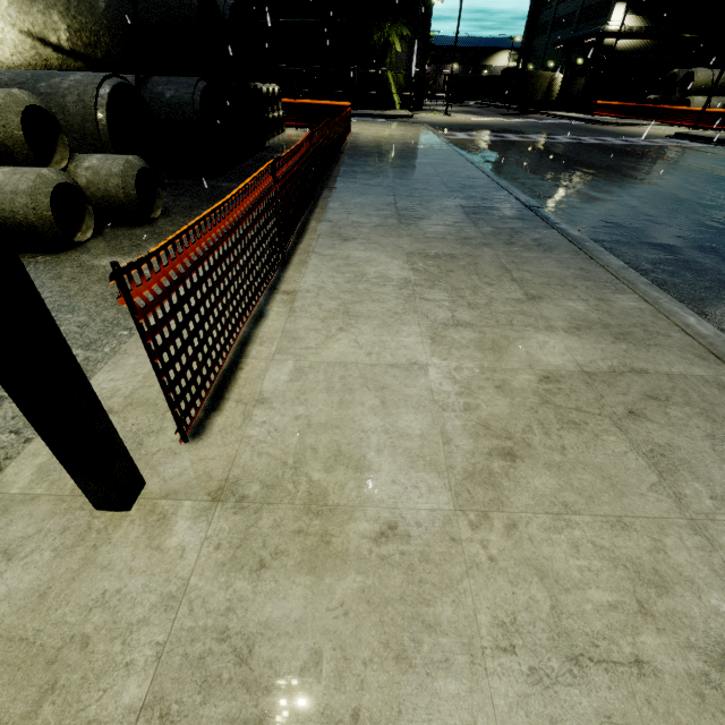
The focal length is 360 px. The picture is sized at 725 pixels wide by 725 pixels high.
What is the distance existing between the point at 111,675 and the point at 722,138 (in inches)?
1187

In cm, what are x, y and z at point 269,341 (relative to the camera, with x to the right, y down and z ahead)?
(-80, -18, 311)

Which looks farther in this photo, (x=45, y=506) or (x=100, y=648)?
(x=45, y=506)

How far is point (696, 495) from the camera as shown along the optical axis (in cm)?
202

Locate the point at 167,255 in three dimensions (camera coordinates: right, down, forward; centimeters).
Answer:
(-106, -58, 196)

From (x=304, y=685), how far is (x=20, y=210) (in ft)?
19.4

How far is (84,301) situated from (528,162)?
47.2 feet

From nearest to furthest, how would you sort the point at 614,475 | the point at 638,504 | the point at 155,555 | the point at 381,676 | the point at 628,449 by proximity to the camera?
the point at 381,676 → the point at 155,555 → the point at 638,504 → the point at 614,475 → the point at 628,449

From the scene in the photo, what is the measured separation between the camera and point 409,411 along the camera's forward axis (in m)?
2.48

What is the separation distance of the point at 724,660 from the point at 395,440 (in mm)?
1638

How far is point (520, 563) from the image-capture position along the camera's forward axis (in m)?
1.71

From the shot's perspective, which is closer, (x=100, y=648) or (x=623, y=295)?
(x=100, y=648)

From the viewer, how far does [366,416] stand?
244 centimetres

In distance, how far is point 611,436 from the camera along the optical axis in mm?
2352

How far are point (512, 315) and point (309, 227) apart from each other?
3.49 m

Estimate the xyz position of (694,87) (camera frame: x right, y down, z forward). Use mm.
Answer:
(26484, -21882, 28875)

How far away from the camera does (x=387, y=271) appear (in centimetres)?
436

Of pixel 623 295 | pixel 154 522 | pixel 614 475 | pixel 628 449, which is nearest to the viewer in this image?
pixel 154 522

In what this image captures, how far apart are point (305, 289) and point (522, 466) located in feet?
9.03

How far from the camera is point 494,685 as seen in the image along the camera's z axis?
135cm

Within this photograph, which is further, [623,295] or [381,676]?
[623,295]

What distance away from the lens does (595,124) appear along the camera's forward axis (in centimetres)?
2978

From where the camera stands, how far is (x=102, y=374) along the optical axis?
2711 millimetres
